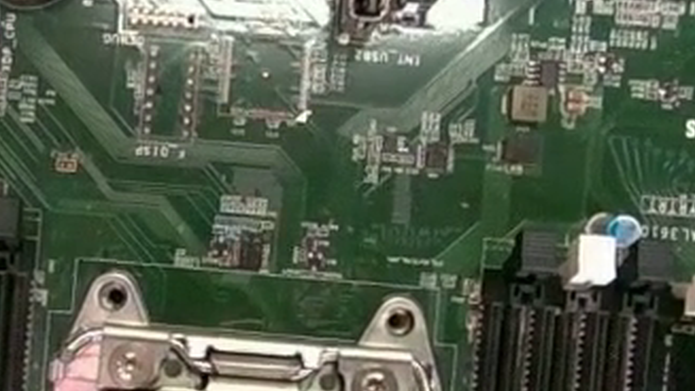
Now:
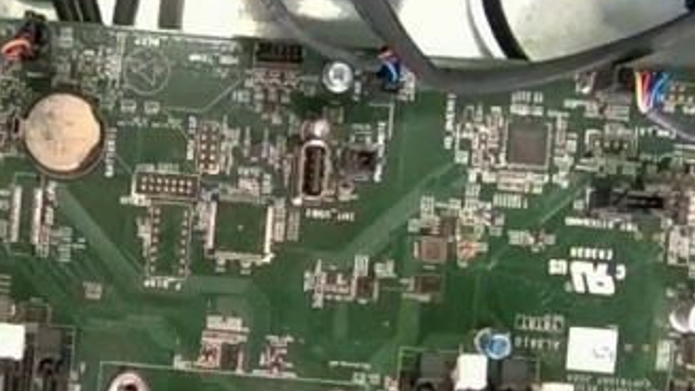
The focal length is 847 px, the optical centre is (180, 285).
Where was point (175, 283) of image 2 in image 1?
[177, 151]
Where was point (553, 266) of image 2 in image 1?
[692, 128]
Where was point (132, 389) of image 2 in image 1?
[119, 296]
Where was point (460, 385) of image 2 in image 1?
[577, 279]
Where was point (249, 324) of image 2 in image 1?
[278, 206]
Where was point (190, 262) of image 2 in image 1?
[197, 122]
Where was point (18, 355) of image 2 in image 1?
out of view
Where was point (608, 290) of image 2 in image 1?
out of view
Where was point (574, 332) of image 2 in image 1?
out of view
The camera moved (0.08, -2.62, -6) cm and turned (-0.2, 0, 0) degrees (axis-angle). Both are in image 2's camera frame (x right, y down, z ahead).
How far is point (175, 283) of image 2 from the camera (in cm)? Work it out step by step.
Same point in image 1: (177, 151)
Lens distortion: small
Without the rotation = (177, 151) rotated by (0.2, 0, 0) degrees = (177, 148)
Disparity in y = 148 - 283 = -135 px
Pixels from centre = 148 - 285 = -137 px
Depth = (focal length × move down - pixels from centre × move ahead) / disparity = (847 × (-2.62) - (-137) × (-6)) / (-135) = (-2219.14 - 822) / (-135) = -3041.14 / (-135) = 22.5 cm
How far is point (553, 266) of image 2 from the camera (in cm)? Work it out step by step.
Same point in image 1: (692, 128)
Lens distortion: too large to triangulate
Depth by eye ≈ 22.3 cm
